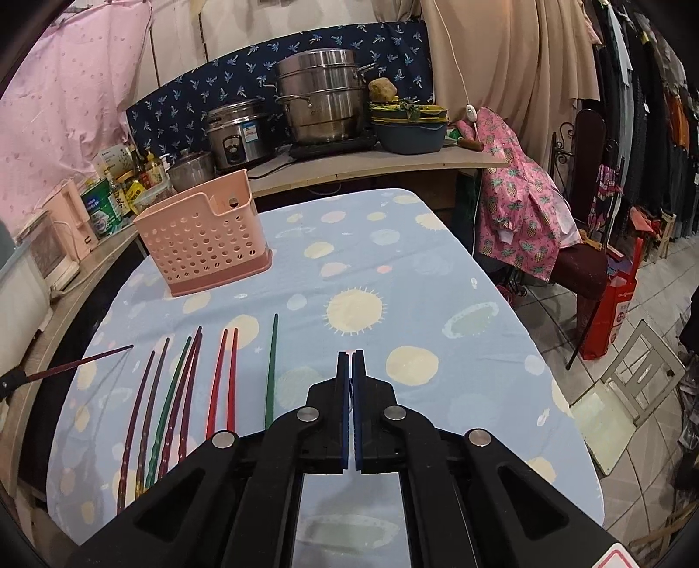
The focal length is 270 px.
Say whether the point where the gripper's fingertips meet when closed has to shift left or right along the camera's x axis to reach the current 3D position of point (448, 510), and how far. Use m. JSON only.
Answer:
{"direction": "right", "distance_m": 0.020}

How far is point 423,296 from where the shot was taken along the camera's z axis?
0.298 meters

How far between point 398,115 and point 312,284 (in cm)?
56.5

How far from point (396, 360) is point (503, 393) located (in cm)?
10.3

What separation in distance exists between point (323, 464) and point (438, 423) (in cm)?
15.6

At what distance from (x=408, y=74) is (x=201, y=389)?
1201 mm

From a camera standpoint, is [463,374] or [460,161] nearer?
[463,374]

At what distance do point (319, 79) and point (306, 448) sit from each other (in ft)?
2.811

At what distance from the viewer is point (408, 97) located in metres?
0.867

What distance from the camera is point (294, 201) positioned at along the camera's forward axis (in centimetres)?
66.1

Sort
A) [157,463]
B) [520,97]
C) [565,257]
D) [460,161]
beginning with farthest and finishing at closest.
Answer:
[520,97] > [565,257] > [460,161] > [157,463]

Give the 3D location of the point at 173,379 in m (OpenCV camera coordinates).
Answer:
(-0.204, 0.099, 0.251)

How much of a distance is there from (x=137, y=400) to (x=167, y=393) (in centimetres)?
5.6

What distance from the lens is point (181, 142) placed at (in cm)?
95.6

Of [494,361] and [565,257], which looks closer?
[494,361]

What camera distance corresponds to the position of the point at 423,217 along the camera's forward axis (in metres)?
0.444

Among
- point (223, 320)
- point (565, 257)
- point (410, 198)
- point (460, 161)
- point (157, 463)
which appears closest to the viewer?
point (157, 463)

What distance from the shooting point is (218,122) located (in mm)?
717

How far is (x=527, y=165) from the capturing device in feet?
2.375

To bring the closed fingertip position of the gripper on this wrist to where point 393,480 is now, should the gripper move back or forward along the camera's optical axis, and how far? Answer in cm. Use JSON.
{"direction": "forward", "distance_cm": 3.2}

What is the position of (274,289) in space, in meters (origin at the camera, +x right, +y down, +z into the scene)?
(-0.102, -0.006, 0.349)

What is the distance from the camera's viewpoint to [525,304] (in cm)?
120.0

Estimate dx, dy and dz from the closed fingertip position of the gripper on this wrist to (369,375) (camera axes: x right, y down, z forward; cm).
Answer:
(1.5, 3.6, 10.6)

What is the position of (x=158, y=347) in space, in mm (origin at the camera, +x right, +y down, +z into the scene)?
(-262, 73, 295)

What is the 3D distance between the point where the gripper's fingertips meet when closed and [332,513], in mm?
123

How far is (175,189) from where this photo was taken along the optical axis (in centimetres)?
78.7
